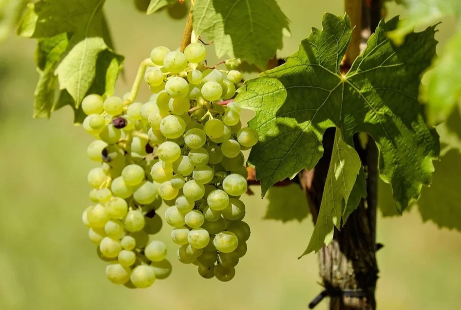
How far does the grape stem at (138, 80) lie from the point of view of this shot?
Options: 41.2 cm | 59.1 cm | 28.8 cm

59.1 cm

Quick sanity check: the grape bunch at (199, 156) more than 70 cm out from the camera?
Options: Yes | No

No

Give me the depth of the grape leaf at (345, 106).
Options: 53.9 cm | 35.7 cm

53.9 cm

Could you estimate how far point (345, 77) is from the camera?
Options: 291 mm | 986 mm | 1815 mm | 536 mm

536 mm

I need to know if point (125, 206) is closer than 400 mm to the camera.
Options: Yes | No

No

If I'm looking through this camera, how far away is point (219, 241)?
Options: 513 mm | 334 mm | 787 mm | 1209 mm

513 mm

